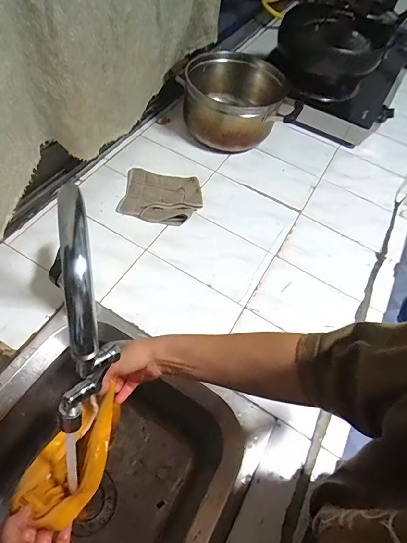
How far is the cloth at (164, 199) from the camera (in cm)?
78.6
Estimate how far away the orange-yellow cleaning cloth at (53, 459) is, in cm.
46.9
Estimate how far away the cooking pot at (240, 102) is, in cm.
89.4
